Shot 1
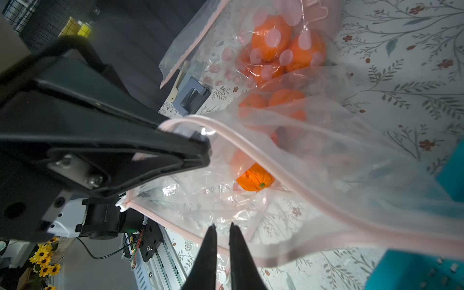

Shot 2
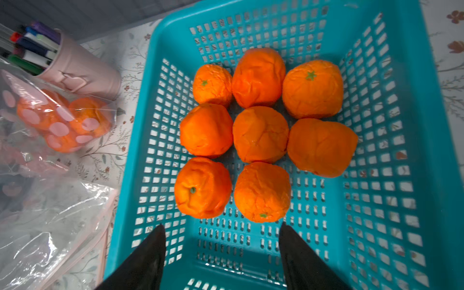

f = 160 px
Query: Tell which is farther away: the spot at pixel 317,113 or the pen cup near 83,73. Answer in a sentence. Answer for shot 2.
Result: Looking at the spot at pixel 317,113 and the pen cup near 83,73, the one further back is the pen cup near 83,73.
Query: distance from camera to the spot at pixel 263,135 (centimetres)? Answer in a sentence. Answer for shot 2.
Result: From where the picture was taken, the spot at pixel 263,135 is about 17.9cm away.
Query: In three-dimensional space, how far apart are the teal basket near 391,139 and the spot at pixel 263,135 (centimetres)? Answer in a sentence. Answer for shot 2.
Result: The straight-line distance between the teal basket near 391,139 and the spot at pixel 263,135 is 10.4cm.
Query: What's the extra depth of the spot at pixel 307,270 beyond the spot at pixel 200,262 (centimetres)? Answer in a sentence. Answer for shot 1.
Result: The depth gap between the spot at pixel 200,262 and the farther spot at pixel 307,270 is 16.2cm.
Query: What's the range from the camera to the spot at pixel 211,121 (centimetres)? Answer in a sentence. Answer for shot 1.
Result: The spot at pixel 211,121 lies at roughly 8.0cm from the camera.
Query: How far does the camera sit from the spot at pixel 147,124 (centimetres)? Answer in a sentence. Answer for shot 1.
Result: The estimated depth of the spot at pixel 147,124 from the camera is 7.7cm.
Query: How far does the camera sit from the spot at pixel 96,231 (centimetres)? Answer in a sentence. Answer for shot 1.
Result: Looking through the camera, the spot at pixel 96,231 is about 34.6cm away.
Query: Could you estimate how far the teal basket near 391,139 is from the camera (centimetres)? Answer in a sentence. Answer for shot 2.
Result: The estimated depth of the teal basket near 391,139 from the camera is 12.9cm.
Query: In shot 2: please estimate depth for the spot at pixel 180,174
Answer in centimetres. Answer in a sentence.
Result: Measured from the camera, the spot at pixel 180,174 is 20.2cm away.
